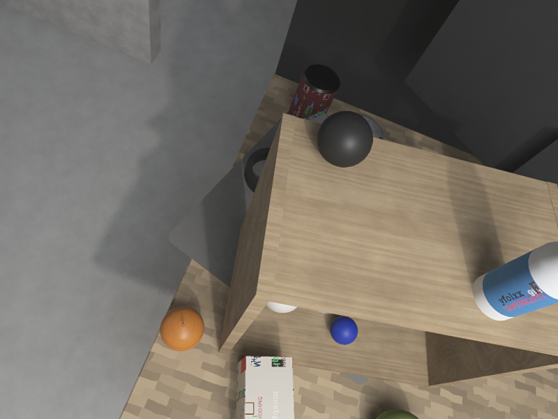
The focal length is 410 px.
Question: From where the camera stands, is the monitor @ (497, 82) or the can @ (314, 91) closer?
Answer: the monitor

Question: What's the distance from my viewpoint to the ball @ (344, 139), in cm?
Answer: 39.3 cm

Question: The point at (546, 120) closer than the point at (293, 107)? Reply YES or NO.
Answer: YES

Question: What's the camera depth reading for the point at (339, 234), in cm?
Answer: 40.0 cm

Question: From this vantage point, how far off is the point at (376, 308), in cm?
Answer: 37.3 cm

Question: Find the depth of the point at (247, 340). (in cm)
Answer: 61.7 cm

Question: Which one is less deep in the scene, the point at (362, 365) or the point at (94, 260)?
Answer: the point at (362, 365)

